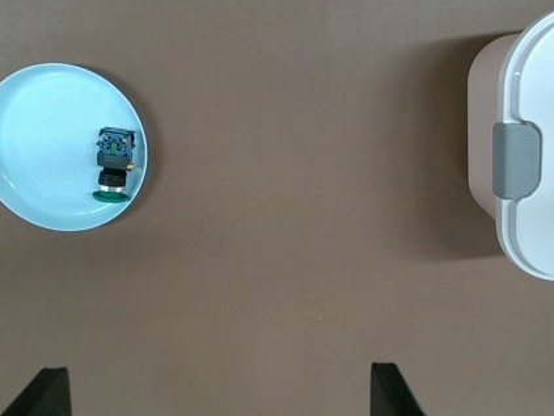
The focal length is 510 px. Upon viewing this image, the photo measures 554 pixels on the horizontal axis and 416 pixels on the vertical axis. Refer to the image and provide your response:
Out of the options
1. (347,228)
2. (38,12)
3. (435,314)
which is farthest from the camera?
(435,314)

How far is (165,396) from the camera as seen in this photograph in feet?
2.158

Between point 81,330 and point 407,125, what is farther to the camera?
point 81,330

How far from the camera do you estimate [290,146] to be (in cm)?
56.7

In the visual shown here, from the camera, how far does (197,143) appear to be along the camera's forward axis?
1.840 ft

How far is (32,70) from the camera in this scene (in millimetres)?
509

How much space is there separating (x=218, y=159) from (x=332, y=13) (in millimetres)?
199

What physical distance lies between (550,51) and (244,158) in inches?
12.23

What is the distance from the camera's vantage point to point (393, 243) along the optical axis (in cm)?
60.9

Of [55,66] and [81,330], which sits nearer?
[55,66]

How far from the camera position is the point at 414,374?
66.6 cm

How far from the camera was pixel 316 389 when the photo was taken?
66.5 centimetres

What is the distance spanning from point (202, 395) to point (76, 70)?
0.426m

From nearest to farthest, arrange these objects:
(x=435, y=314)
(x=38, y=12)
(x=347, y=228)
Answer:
(x=38, y=12) < (x=347, y=228) < (x=435, y=314)

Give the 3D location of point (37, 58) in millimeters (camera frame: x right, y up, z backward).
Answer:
(-256, 160, -523)

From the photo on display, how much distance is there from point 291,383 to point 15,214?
15.62 inches

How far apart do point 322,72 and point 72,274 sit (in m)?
0.375

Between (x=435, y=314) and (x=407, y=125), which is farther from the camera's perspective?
(x=435, y=314)

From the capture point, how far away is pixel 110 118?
1.784 ft

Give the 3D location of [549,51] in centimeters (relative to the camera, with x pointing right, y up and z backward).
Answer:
(21.5, 12.3, -40.2)

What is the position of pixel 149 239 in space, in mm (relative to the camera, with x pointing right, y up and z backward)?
(-149, -37, -592)

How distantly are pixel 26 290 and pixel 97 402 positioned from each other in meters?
0.174

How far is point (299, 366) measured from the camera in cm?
65.4
